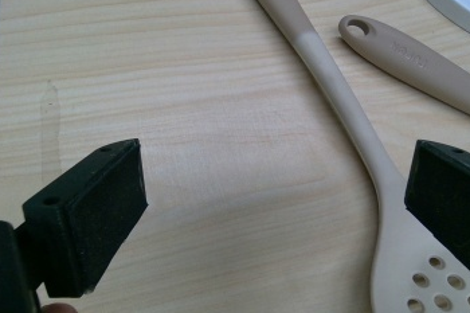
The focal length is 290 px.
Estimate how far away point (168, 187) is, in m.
0.151
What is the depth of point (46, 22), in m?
0.179
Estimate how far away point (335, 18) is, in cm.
19.8
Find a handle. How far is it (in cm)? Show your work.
Pixel: (388, 47)
Edge pixels: (433, 95), (452, 63)
Span in pixels = √((452 - 433)² + (95 - 63)²) = 37 px
True span ≈ 2.1 cm
Distance from the camera = focal length × true span / span in pixels = 290 × 2.1 / 37 = 16.5 cm
